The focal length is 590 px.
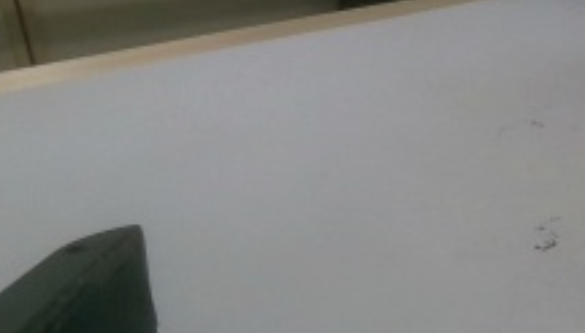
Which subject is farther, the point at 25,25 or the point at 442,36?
the point at 25,25

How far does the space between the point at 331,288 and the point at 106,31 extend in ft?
4.898

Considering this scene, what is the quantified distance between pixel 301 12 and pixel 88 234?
175.3cm

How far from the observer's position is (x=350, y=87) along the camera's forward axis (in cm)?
40.7

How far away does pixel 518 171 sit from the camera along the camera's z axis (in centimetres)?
30.7

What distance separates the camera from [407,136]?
343 millimetres

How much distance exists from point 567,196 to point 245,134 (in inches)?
7.09

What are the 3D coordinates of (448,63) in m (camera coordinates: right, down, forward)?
(0.120, -0.079, 0.446)

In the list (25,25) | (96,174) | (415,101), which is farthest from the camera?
(25,25)

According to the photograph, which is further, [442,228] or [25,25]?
[25,25]

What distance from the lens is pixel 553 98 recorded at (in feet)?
1.279

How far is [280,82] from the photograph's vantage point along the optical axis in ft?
1.356

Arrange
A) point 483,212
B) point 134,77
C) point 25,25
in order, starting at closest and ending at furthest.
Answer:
point 483,212, point 134,77, point 25,25

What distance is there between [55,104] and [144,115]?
0.058 m

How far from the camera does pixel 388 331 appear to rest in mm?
208

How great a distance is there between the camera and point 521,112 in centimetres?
37.3

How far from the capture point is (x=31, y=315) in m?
0.064

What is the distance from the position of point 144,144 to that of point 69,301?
0.902 ft

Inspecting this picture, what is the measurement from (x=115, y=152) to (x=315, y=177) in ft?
0.359

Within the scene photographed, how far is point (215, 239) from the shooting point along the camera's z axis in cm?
25.9

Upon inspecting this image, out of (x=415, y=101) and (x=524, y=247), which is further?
(x=415, y=101)

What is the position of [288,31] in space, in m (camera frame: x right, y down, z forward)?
(-0.002, -0.130, 0.584)

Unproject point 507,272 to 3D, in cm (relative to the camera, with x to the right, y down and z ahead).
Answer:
(9.0, 4.4, 23.5)
